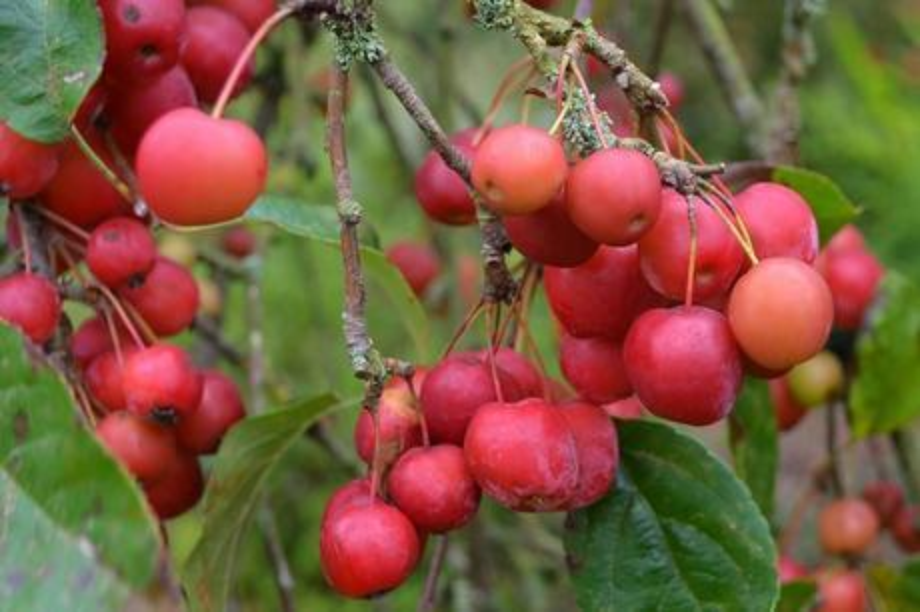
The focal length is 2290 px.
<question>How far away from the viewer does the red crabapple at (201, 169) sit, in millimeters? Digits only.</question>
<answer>441</answer>
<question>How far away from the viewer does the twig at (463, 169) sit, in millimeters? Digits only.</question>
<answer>471</answer>
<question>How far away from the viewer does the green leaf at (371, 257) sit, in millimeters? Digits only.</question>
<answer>562</answer>
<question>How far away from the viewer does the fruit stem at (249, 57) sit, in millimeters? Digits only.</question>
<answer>480</answer>
